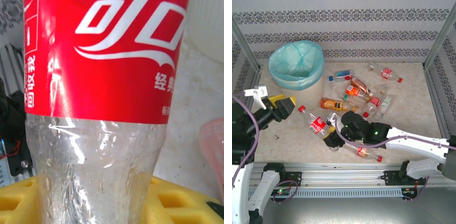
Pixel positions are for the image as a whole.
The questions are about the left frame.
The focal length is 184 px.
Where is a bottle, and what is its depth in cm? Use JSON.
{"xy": [100, 93], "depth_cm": 5.5}
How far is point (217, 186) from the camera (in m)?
0.242
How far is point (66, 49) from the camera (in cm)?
5.5
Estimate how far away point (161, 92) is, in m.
0.060
